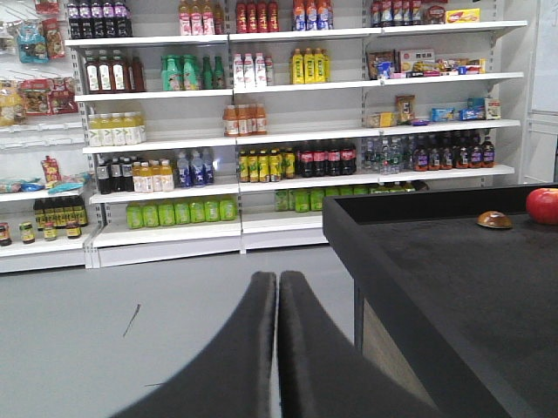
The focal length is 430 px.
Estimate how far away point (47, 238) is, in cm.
263.4
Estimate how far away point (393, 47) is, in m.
2.818
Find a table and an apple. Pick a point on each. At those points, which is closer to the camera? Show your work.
Table: pixel (453, 288), depth ≈ 73.5 cm
Apple: pixel (542, 206), depth ≈ 101.1 cm
Compare the depths: 73.5 < 101.1
Closer: table
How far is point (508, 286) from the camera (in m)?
0.731
